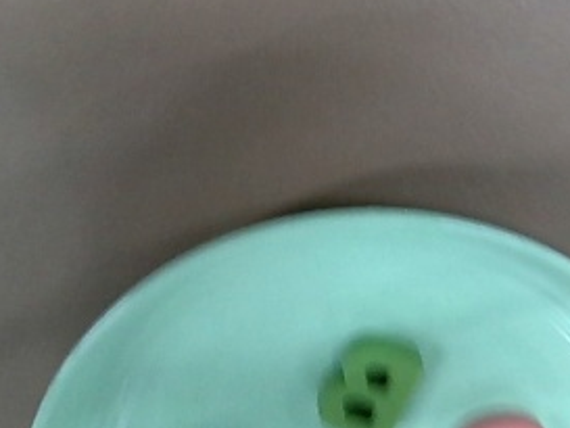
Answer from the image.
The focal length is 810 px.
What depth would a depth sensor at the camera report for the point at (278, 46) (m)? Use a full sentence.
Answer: The camera is separated from the point at (278, 46) by 0.212 m.
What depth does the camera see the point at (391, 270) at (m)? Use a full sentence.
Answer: The point at (391, 270) lies at roughly 0.222 m from the camera.
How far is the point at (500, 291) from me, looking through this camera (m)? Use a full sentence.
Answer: Measured from the camera, the point at (500, 291) is 0.220 m away.
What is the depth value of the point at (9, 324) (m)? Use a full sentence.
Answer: The distance from the camera to the point at (9, 324) comes out to 0.244 m.
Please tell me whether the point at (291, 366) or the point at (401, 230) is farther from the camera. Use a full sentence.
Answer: Depth comparison of the point at (291, 366) and the point at (401, 230): the farther is the point at (291, 366).
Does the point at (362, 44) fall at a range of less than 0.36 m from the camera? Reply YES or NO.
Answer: YES
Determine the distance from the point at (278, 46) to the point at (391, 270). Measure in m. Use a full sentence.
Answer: The direct distance between the point at (278, 46) and the point at (391, 270) works out to 0.067 m.
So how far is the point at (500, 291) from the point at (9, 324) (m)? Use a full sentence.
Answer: Going straight from the point at (500, 291) to the point at (9, 324) covers 0.142 m.
